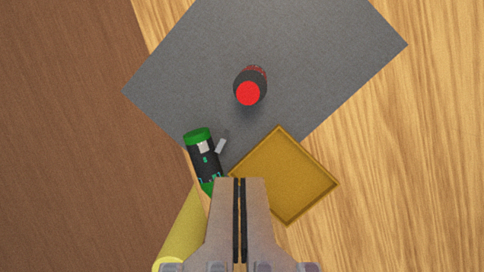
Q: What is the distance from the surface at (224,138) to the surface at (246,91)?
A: 16 centimeters
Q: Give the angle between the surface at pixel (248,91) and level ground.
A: 0 deg
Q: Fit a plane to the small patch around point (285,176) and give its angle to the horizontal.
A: 0 deg
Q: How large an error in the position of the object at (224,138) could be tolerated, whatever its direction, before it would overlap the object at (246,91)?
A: 8 centimeters
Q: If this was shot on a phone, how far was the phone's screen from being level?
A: 19 deg
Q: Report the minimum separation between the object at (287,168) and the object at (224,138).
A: 5 centimeters
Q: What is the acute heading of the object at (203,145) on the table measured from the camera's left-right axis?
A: 74 deg
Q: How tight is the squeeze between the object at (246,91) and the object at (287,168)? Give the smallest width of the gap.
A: 7 centimeters
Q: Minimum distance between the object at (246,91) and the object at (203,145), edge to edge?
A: 10 centimeters
